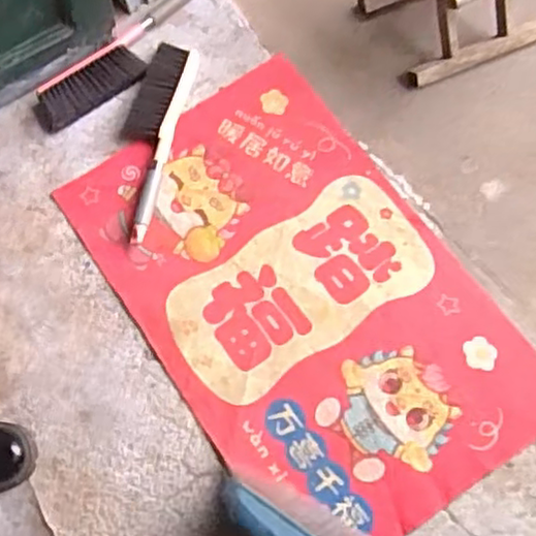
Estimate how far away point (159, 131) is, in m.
1.240
